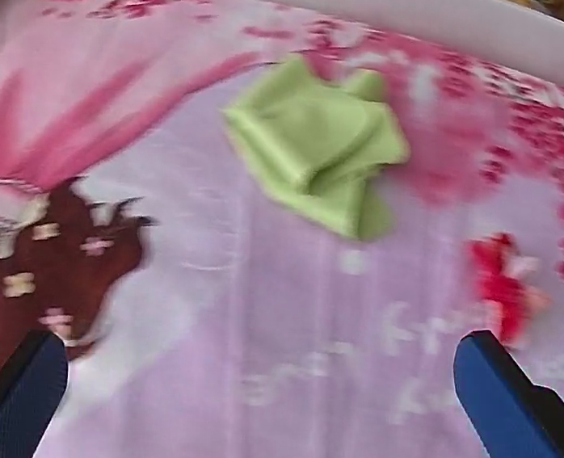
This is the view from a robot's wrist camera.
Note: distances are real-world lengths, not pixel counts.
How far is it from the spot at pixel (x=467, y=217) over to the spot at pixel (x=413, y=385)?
3.9 in.
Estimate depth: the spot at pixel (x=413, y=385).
8.4 in.
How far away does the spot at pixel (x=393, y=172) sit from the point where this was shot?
10.6 in.
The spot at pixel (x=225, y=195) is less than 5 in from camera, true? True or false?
False.
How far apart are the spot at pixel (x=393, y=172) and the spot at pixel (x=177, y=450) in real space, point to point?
7.1 in.
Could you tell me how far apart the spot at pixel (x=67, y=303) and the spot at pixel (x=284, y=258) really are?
4.1 in.
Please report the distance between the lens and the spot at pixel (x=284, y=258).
9.3 in.
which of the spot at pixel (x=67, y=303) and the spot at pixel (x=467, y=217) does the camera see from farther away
The spot at pixel (x=467, y=217).
